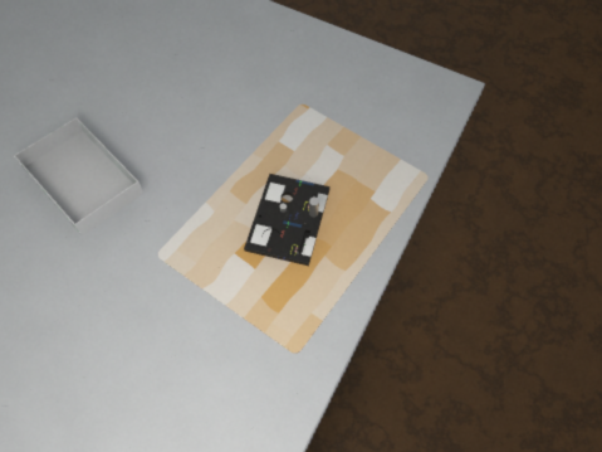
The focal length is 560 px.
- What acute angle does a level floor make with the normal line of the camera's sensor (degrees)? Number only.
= 61
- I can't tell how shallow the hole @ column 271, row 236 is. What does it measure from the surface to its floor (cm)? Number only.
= 0.3
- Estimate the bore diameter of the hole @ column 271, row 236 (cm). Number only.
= 2.6
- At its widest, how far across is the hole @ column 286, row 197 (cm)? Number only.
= 1.8
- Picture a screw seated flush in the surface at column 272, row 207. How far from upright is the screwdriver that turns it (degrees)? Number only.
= 0
